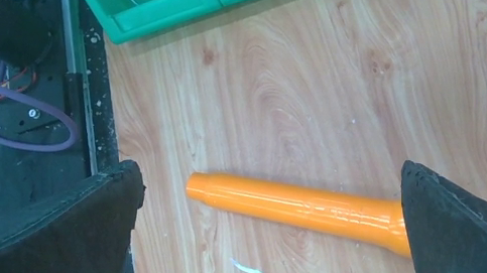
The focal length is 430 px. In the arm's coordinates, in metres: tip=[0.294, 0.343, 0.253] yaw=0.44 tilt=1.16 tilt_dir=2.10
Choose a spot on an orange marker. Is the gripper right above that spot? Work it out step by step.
Orange marker: at (361, 219)
Spot straight below the gripper: (331, 213)
Gap right in the picture ≈ 0.023 m
Gap up in the picture ≈ -0.005 m
Picture right, in the arm's axes = (cos(yaw), sin(yaw)) = (cos(0.44), sin(0.44)) = (0.905, 0.426)
Picture up, in the arm's axes = (-sin(yaw), cos(yaw)) = (-0.426, 0.905)
Move = gap right × picture right + gap up × picture up = 0.023 × (0.905, 0.426) + (-0.005) × (-0.426, 0.905) = (0.023, 0.005) m
New position = tip + move = (0.294, 0.343) + (0.023, 0.005) = (0.317, 0.348) m
Length of the move = √(0.023² + 0.005²) = 0.024 m
Lined up (within 0.02 m)? 0.024 ≥ 0.02, so no
